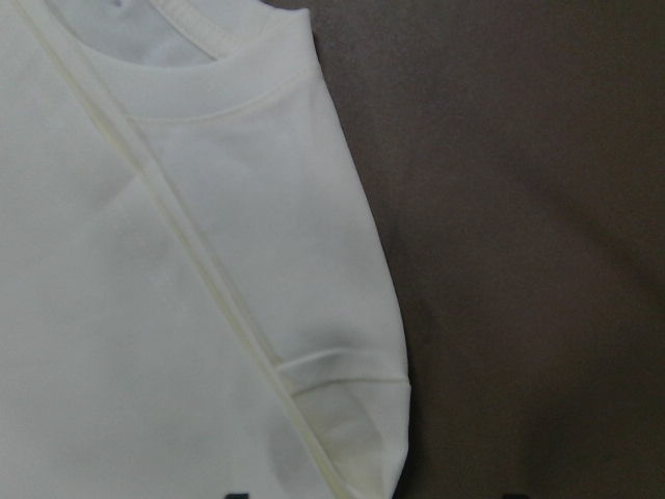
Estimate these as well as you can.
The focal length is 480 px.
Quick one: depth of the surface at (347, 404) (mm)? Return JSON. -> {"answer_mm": 165}
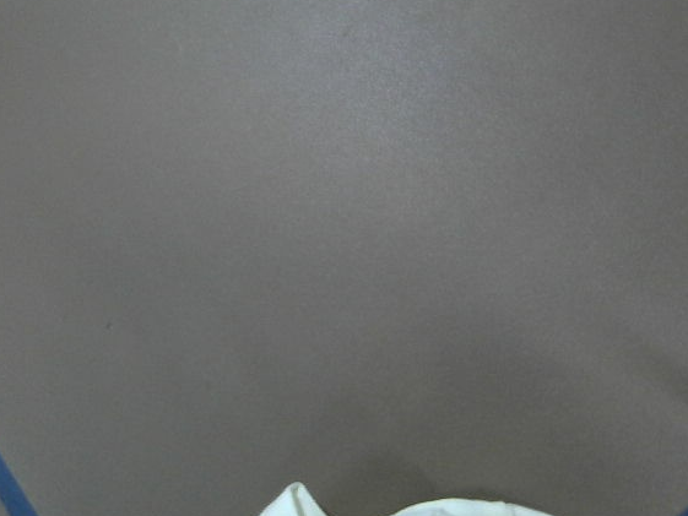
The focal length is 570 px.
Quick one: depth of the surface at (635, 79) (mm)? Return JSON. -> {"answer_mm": 198}
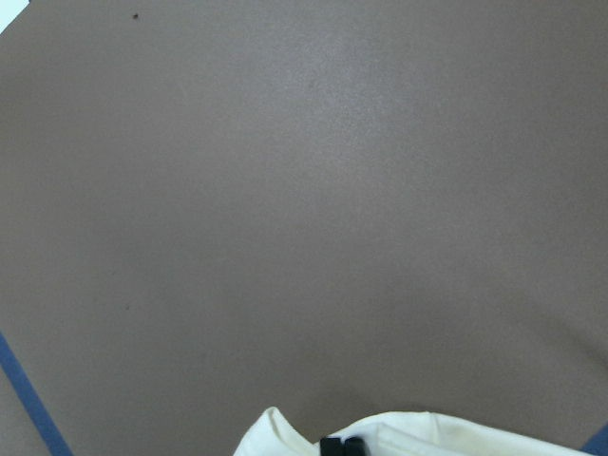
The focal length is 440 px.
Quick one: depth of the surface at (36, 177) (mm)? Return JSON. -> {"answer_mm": 270}
